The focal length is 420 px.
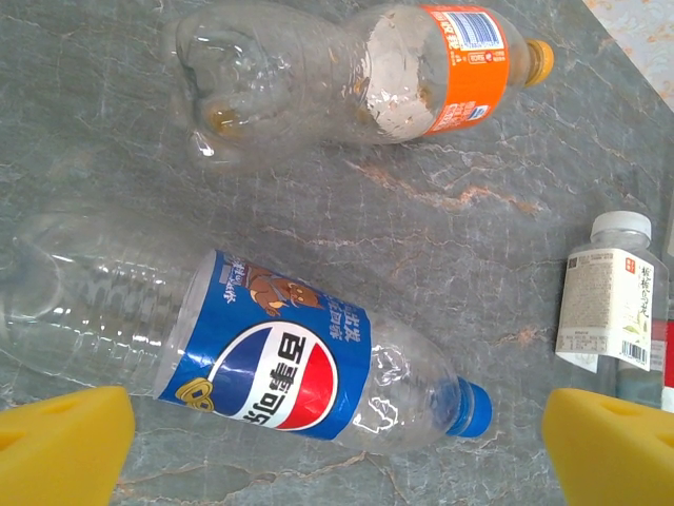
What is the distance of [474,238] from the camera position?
0.294m

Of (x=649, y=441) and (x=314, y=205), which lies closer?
(x=649, y=441)

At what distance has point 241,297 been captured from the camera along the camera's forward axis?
0.159 m

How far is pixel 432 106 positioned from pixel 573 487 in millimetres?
179

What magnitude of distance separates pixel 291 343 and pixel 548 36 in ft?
1.237

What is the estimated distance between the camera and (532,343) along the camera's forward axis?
30.9cm

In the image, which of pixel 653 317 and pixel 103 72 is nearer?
pixel 103 72

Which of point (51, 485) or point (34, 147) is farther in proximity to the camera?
point (34, 147)

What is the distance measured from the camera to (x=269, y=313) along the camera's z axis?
162 millimetres

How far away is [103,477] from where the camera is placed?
8.5cm

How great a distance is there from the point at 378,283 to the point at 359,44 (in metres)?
0.131

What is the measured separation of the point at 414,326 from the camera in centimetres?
26.0

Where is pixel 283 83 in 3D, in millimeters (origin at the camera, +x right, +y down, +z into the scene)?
(-19, -68, 164)

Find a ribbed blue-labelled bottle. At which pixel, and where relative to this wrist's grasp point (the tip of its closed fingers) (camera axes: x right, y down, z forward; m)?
(263,358), offset (-0.027, 0.005, 0.063)

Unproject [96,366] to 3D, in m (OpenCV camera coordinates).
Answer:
(-0.080, 0.038, 0.139)

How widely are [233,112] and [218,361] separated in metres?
0.094

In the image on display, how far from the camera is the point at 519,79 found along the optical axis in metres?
0.251

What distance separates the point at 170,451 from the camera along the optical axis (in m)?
0.187
